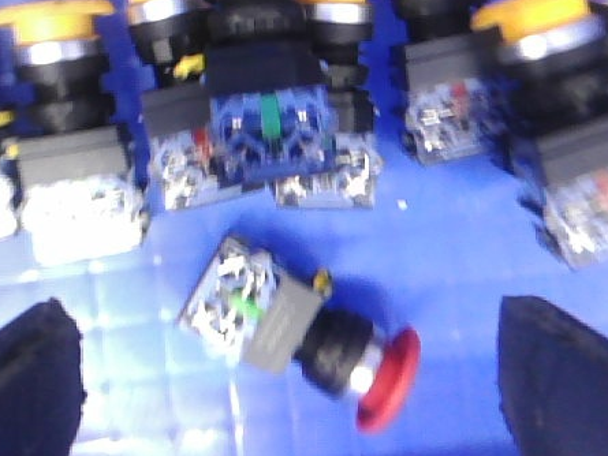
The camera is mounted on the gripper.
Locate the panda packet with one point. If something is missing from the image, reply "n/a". n/a
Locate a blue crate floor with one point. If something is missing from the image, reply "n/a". x=176, y=441
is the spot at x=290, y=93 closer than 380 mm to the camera Yes
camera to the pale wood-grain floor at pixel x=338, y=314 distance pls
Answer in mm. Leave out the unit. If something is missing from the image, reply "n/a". n/a
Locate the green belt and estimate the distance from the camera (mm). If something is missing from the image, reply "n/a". n/a
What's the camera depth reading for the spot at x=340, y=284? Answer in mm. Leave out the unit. 246
